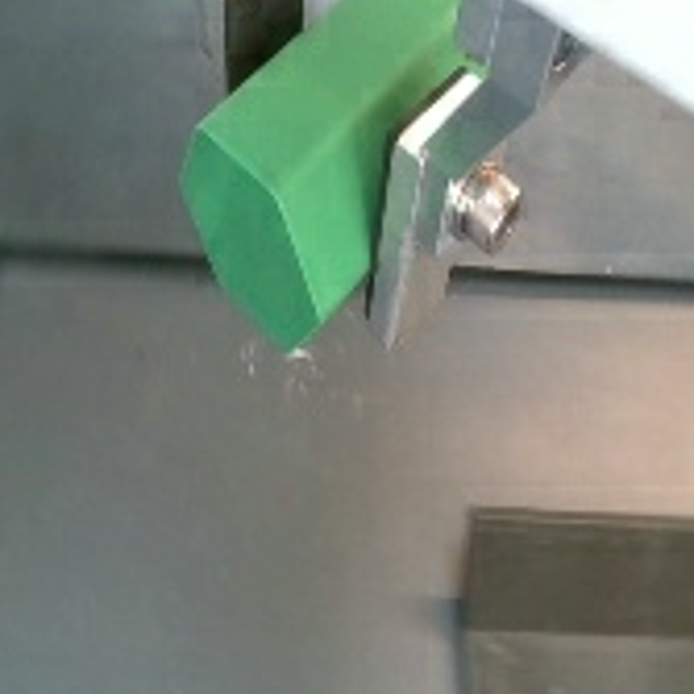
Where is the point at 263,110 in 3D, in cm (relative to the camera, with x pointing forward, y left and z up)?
(12.9, 1.7, 3.5)

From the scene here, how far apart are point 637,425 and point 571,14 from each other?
301mm

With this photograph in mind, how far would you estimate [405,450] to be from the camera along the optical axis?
324mm

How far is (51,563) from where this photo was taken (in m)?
0.280

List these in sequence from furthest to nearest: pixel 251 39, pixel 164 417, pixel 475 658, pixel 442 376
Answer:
pixel 442 376, pixel 164 417, pixel 475 658, pixel 251 39

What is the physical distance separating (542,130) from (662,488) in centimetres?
14.9

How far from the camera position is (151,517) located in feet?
0.968

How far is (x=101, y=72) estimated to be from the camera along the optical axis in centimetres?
33.5

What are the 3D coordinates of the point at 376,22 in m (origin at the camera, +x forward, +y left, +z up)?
(0.142, -0.006, 0.053)

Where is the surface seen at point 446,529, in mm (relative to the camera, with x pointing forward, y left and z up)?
(308, -46, -64)

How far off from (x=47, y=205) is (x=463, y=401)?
9.33 inches

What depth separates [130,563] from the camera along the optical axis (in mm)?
285

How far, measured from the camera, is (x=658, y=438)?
1.119ft

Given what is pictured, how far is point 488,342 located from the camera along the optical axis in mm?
357

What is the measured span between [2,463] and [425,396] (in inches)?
8.32

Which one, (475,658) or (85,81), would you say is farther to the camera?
(85,81)

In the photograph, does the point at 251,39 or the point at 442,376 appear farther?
the point at 442,376

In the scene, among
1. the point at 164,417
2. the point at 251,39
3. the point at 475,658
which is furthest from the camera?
the point at 164,417

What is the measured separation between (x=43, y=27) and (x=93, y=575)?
214 millimetres

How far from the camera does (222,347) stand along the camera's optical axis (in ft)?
1.115

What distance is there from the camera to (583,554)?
0.914 ft

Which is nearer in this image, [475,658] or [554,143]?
[475,658]

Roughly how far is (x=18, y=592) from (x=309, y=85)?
0.231 metres
